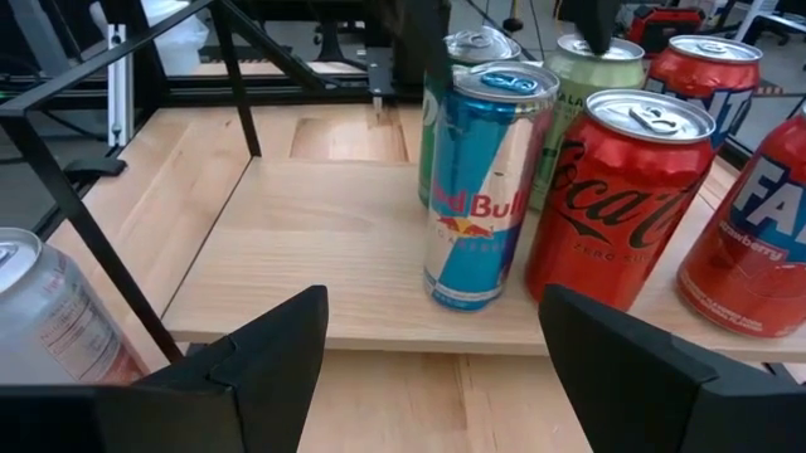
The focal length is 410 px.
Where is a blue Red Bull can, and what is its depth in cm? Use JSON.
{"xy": [485, 189], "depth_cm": 19.2}
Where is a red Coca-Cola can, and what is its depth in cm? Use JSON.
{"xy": [618, 201], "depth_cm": 18.4}
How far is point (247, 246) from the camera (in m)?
0.289
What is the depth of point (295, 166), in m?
0.369
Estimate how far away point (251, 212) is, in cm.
31.9
